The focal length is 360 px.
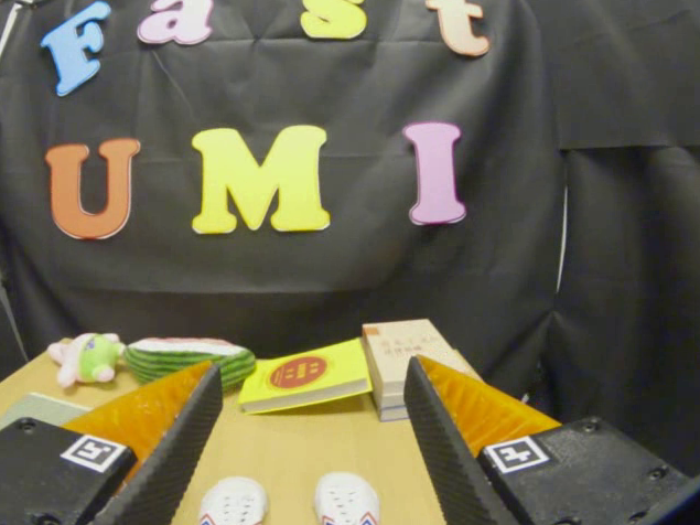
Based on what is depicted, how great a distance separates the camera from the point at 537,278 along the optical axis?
3.550ft

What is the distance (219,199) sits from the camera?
914 mm

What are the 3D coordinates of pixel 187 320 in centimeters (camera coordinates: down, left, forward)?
(19.6, 45.2, 93.9)

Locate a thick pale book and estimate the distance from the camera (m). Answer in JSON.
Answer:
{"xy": [404, 350], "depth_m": 0.744}

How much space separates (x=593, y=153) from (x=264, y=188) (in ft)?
3.293

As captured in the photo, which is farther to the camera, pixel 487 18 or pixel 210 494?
pixel 487 18

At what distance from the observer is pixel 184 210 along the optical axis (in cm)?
90.5

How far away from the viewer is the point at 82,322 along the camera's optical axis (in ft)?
2.957

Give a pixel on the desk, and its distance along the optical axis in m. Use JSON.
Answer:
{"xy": [290, 457], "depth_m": 0.556}

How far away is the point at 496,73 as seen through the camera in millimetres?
930

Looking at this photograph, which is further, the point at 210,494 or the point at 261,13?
the point at 261,13

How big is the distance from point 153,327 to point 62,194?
1.842 feet

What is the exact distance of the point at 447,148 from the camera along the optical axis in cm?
97.3

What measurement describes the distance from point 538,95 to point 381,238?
30.73 inches

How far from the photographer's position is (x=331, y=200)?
955 mm

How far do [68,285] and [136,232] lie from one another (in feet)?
1.069

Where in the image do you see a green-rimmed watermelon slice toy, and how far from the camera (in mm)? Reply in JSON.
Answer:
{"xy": [185, 357], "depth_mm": 669}

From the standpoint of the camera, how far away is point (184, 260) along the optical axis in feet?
3.020

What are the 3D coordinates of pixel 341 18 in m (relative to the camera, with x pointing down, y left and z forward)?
(-0.838, 0.007, 0.854)

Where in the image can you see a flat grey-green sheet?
[33,409]

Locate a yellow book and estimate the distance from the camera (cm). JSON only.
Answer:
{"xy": [307, 376], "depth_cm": 70.2}
